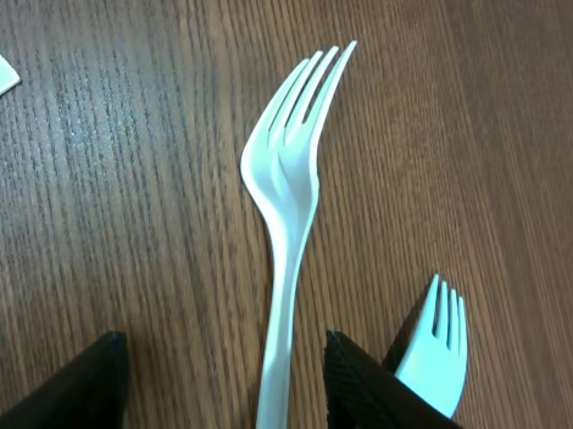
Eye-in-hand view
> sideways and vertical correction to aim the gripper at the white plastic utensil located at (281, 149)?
Right: 17 mm and up: 35 mm.
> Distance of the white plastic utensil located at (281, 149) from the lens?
Roughly 124 mm.
